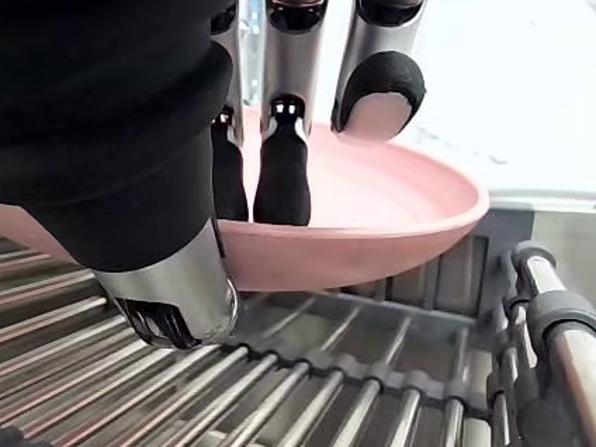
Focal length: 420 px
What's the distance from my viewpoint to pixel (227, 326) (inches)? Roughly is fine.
4 in

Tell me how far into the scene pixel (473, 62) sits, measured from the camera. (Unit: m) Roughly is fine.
0.42 m

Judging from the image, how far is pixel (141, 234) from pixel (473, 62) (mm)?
430 mm

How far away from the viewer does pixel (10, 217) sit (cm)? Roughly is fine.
9 cm

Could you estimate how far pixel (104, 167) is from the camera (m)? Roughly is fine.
0.05 m

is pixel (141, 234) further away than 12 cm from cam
no

